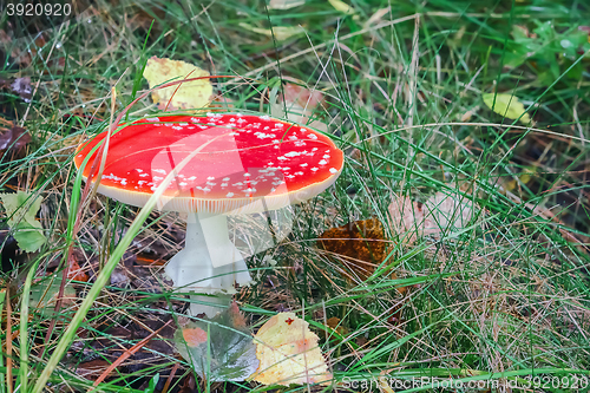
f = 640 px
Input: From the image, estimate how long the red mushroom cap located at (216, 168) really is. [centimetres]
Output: 14
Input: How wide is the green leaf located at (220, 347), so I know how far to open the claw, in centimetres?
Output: 4
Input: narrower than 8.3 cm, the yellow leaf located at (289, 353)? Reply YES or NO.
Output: YES.
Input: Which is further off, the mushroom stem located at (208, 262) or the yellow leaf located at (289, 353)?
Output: mushroom stem
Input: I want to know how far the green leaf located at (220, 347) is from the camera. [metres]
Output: 0.34
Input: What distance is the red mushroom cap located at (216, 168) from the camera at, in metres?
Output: 0.34
